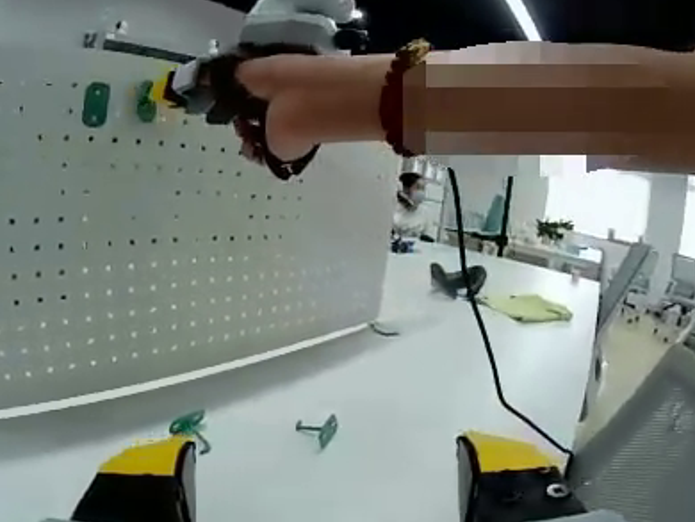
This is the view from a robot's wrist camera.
How much is the distance from the point at column 626, row 403 to the yellow-green cloth seen at column 524, row 307, in inches?
=> Around 26.2 inches
what's the real distance the white pegboard mounting plate seen at column 132, row 239 to the point at column 239, row 25
[inches]
=> Around 126.0 inches
How much farther off is the yellow-green cloth seen at column 524, row 307 than the point at column 309, row 385, in inches?
=> Around 19.2 inches
Is the point at column 239, row 25 farther from the camera than the point at column 626, row 403? True or false?
=> True
From where this photo was taken, how far away is the white pegboard mounting plate seen at column 132, row 239, in inches?
=> Around 13.5 inches
Compute the depth of the point at column 18, row 214 in camera coordinates. [inches]
=> Around 9.5 inches
